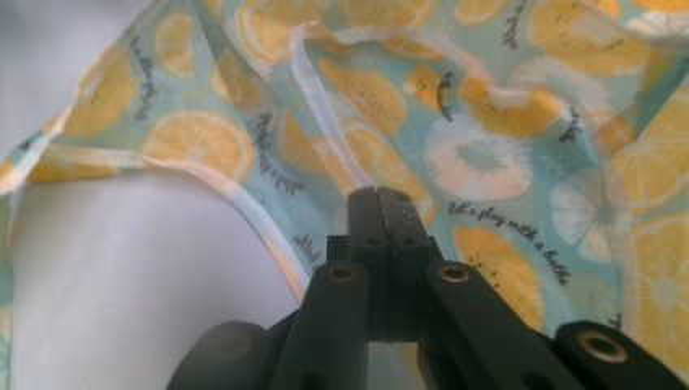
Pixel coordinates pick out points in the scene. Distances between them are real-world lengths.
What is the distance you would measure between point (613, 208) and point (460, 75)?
8.7 centimetres

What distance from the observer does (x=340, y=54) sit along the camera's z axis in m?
0.176

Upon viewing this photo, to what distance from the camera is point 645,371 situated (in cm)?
4.8

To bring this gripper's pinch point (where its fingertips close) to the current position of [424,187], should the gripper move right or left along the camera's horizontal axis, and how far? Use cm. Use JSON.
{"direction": "right", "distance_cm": 2.5}

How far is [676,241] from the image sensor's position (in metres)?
0.129

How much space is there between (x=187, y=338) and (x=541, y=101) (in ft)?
0.579

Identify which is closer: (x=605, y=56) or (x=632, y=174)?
(x=632, y=174)

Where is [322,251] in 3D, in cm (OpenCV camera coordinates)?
(-0.7, 1.9, 11.8)

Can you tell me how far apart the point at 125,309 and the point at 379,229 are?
105 millimetres

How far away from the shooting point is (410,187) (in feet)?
0.456

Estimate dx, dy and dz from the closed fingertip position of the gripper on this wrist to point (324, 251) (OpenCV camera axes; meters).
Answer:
(-0.015, 0.012, 0.005)

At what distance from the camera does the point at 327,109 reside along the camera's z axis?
0.500 feet

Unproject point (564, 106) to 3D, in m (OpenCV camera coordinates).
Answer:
(0.100, -0.040, 0.160)

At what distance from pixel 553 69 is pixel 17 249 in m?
0.251

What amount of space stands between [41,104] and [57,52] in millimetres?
40

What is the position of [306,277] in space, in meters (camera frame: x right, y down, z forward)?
(-0.013, 0.029, 0.126)

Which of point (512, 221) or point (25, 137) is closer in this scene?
point (512, 221)

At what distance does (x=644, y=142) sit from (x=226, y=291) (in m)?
0.175

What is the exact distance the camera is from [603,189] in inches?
5.57

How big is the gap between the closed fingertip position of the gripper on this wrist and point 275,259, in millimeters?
44

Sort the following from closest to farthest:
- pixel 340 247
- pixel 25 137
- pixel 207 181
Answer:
pixel 340 247 → pixel 207 181 → pixel 25 137

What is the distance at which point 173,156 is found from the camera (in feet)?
0.508

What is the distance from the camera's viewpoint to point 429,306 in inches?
2.70

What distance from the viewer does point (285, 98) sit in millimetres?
162

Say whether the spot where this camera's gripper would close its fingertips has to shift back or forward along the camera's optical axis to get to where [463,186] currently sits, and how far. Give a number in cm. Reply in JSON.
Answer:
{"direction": "forward", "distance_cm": 3.4}

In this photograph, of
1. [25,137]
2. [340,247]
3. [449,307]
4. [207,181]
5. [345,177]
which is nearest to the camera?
[449,307]

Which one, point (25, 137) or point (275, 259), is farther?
point (25, 137)
